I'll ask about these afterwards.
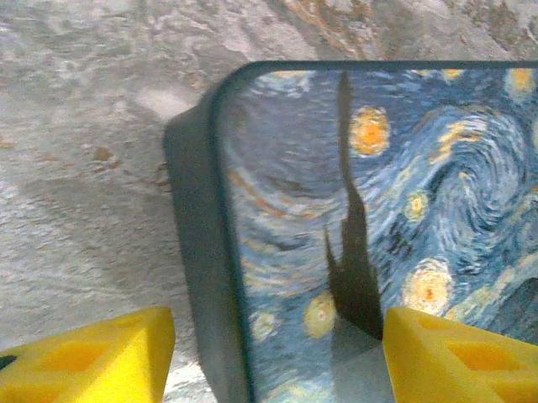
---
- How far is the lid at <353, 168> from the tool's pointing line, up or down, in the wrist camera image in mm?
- Up by 44 mm
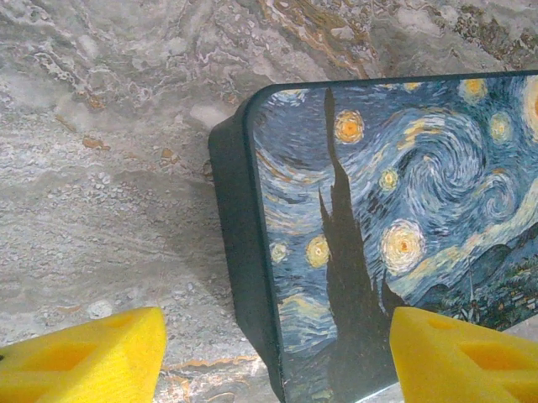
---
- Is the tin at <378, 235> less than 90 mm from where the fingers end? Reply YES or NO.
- YES
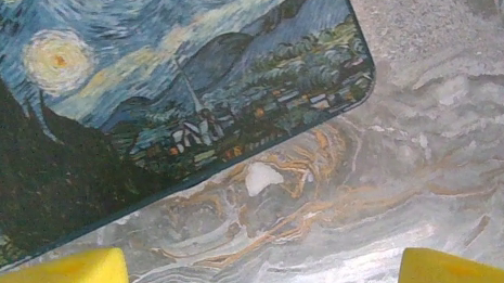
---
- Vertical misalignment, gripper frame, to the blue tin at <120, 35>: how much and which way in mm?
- Up by 30 mm
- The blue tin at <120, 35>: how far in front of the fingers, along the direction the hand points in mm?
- Approximately 82 mm
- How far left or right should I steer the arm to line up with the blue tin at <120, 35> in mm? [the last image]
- Left by 52 mm
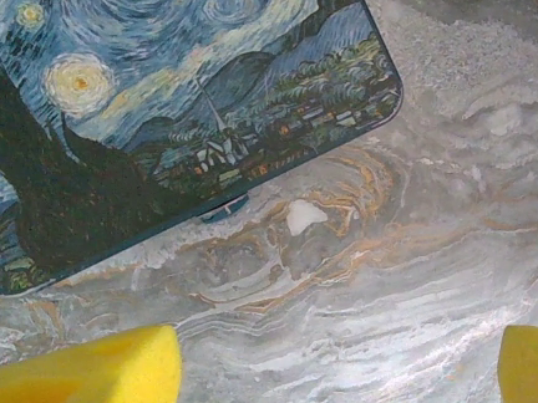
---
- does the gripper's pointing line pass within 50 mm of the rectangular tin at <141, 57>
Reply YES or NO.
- NO
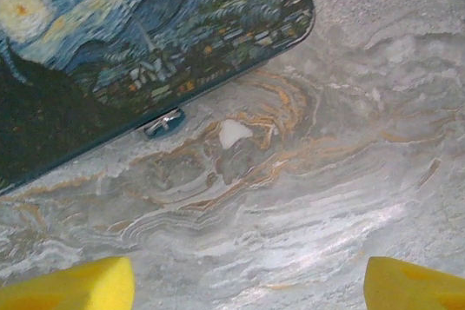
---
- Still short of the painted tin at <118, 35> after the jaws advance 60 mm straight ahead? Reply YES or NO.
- YES
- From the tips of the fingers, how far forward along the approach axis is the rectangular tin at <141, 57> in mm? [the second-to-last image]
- Approximately 110 mm
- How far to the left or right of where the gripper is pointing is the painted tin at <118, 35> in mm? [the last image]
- Left by 54 mm
